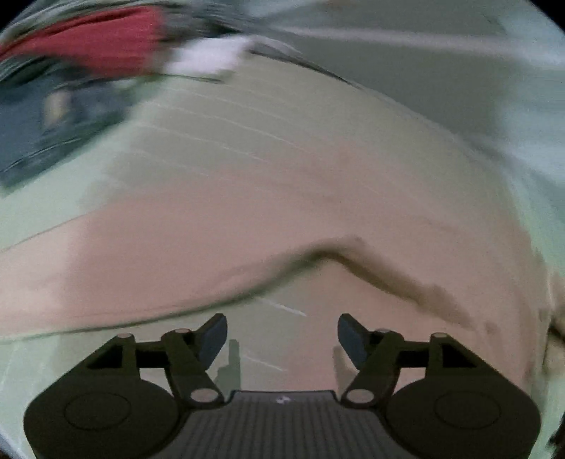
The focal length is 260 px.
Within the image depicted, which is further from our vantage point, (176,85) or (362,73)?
(362,73)

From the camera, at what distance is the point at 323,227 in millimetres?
232

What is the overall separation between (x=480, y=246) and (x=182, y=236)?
327 millimetres

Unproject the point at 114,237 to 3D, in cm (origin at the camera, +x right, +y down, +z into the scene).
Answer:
(-14.4, -1.5, 19.6)

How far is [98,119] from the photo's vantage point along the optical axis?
21.5 centimetres

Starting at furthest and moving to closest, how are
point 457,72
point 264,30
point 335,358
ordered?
1. point 264,30
2. point 457,72
3. point 335,358

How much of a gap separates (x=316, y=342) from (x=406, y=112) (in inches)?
16.67

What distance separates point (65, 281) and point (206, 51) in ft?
1.325

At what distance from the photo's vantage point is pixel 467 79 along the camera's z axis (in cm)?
28.0

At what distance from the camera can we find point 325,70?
40.4 cm

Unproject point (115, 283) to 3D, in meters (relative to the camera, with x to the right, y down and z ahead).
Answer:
(-0.131, 0.023, 0.178)

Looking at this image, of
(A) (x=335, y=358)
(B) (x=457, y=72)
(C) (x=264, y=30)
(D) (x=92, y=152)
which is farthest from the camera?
(C) (x=264, y=30)

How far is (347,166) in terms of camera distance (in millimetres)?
276

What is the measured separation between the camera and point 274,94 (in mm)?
330

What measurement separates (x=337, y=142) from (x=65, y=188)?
1.051ft

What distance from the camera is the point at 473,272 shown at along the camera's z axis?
23.4 cm

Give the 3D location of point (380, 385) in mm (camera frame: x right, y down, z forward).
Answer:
(27, 36, 63)

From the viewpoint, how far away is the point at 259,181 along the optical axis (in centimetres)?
24.6

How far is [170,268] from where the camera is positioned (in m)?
0.192

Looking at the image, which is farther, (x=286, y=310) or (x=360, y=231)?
(x=360, y=231)

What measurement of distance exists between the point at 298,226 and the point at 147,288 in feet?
0.446

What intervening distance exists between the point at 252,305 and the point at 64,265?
173 millimetres

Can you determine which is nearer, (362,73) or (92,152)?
(92,152)
